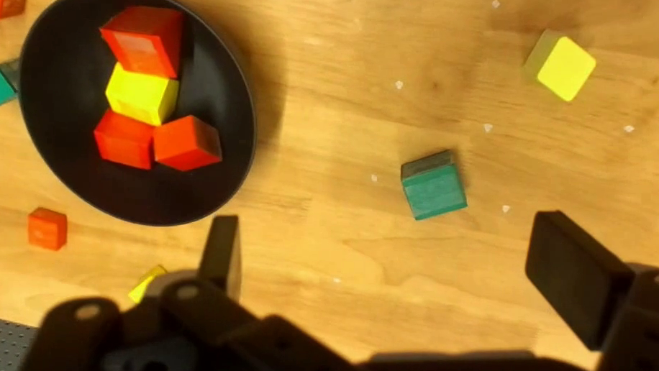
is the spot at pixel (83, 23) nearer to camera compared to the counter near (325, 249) yes
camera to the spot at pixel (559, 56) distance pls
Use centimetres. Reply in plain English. Seen from the camera, the spot at pixel (559, 56) lies at a depth of 33.5 cm.
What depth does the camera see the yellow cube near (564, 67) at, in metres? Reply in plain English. The camera is separated from the yellow cube near (564, 67) by 0.338 m.
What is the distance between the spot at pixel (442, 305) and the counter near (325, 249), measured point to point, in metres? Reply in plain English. The actual distance between the spot at pixel (442, 305) and the counter near (325, 249) is close to 0.113 m.
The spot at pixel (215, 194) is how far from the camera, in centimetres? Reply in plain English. The spot at pixel (215, 194) has a depth from the camera of 40.6 cm.
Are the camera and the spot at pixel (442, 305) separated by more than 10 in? yes
